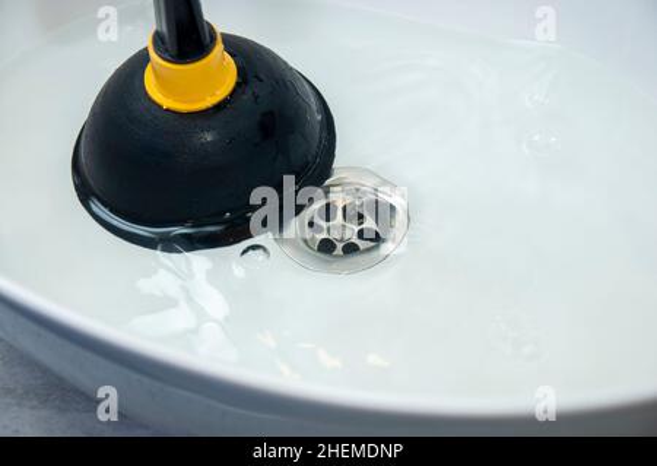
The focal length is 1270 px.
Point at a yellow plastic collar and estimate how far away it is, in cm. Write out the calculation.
Position in the image: (191, 81)
Opposite edges: (146, 85), (237, 75)
Apparent size = sqrt((237 - 146)**2 + (85 - 75)**2) = 92 px
Actual size ~ 4.2 cm
Depth = focal length * actual size / apparent size = 1270 * 4.2 / 92 = 58.0 cm
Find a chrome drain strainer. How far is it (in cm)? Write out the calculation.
Position in the image: (348, 224)
Opposite edges: (288, 254), (405, 195)
Apparent size = sqrt((405 - 288)**2 + (254 - 195)**2) = 131 px
Actual size ~ 6.9 cm
Depth = focal length * actual size / apparent size = 1270 * 6.9 / 131 = 66.9 cm
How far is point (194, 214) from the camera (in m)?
0.621
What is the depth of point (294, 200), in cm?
64.6
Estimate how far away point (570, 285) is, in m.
0.629
